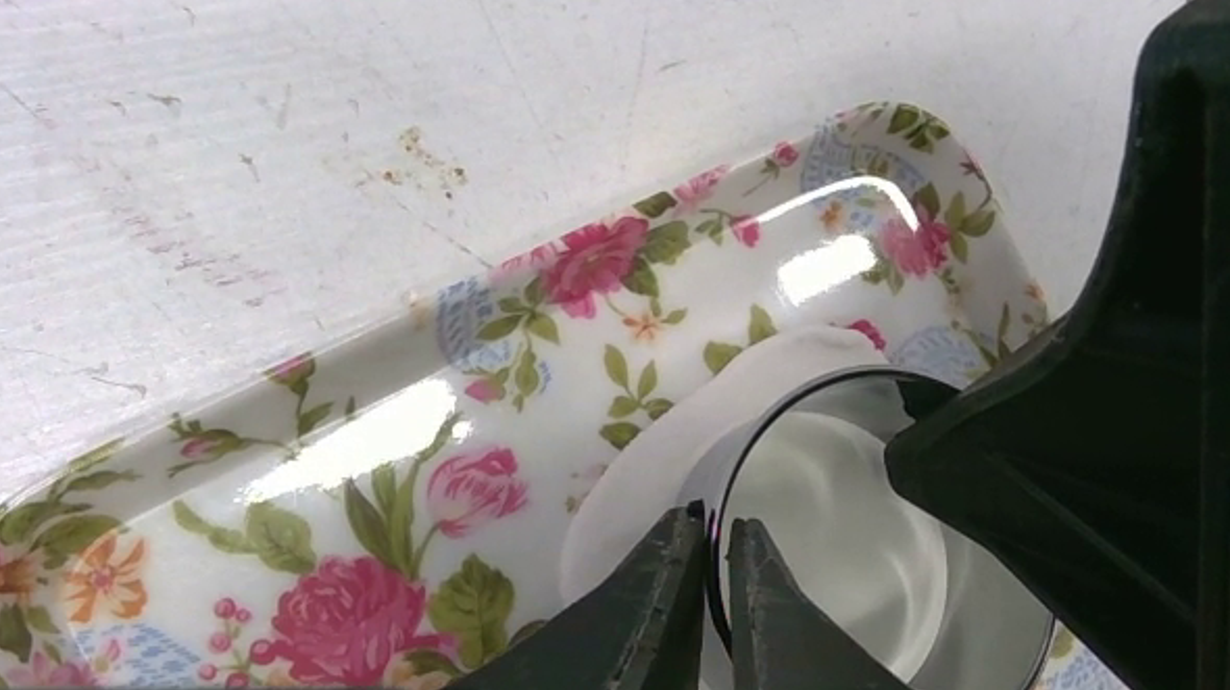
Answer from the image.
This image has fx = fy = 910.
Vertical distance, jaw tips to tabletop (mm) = 45
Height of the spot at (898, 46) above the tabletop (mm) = 0
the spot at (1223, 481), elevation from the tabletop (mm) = 114
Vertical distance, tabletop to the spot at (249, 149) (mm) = 0
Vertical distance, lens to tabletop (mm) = 188
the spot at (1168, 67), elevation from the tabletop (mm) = 130
